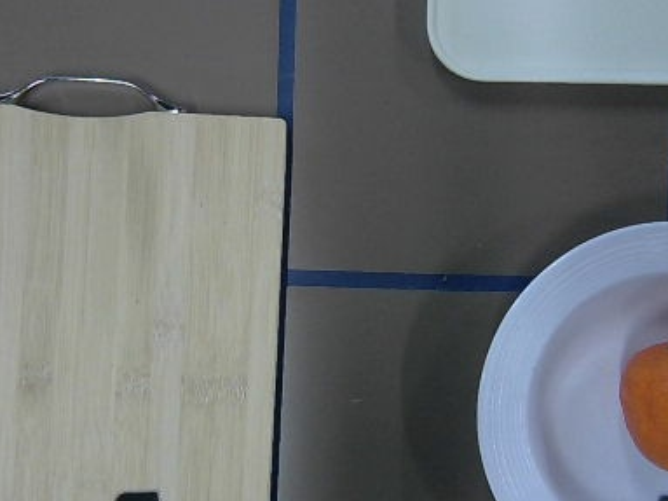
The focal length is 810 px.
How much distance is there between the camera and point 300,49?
0.491 metres

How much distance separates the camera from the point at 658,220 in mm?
503

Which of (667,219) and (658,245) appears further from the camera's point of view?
(667,219)

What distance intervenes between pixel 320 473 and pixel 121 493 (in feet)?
0.396

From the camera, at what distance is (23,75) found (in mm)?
486

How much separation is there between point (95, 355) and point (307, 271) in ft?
0.450

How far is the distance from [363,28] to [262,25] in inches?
2.43

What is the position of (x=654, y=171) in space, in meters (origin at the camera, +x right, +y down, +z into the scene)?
(0.199, -0.049, 0.501)

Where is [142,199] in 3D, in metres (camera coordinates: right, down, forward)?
(-0.115, -0.030, 0.482)

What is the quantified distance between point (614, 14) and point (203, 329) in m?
0.315

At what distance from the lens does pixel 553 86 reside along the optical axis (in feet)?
1.629

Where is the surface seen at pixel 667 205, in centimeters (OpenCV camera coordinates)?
(20.7, -2.8, 50.3)

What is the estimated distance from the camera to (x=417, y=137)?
49.5 centimetres

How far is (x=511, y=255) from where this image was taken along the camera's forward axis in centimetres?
50.1

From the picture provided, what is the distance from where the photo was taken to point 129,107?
0.487 m

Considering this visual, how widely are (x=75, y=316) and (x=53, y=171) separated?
0.287 ft

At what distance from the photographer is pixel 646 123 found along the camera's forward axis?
1.639 ft

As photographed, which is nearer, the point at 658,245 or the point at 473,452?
the point at 658,245

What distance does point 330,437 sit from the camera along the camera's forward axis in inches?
19.66

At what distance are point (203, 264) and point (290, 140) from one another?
0.092 metres
